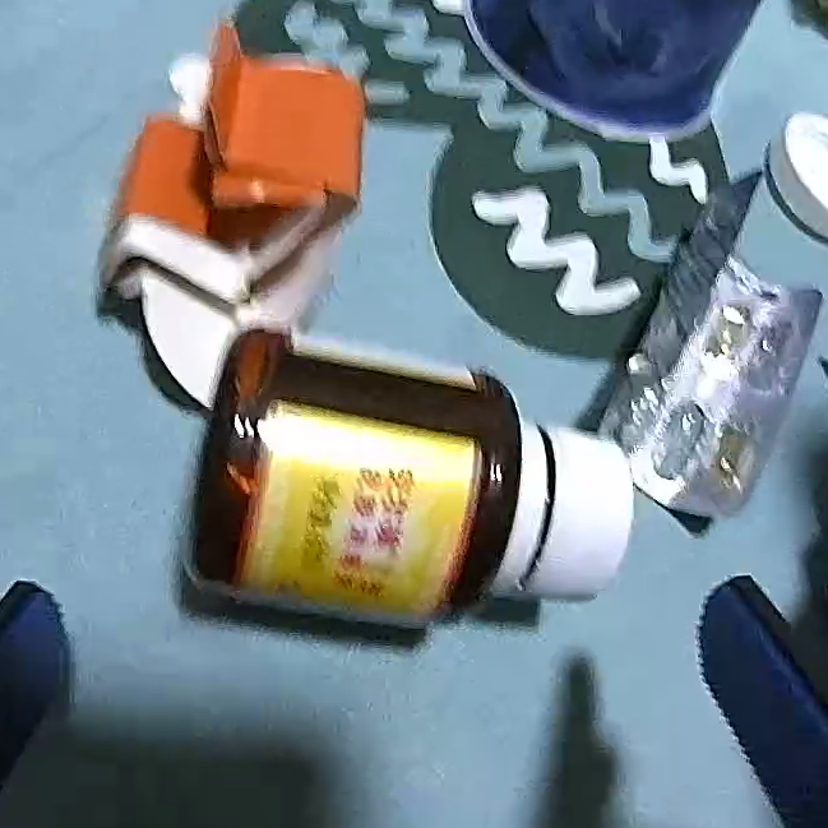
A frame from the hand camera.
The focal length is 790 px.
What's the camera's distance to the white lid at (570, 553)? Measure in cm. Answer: 12.6 centimetres
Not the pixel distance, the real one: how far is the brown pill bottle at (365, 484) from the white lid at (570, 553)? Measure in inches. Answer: 1.5 inches
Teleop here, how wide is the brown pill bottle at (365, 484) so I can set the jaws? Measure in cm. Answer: 4.1 centimetres
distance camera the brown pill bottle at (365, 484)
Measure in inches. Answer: 4.4 inches
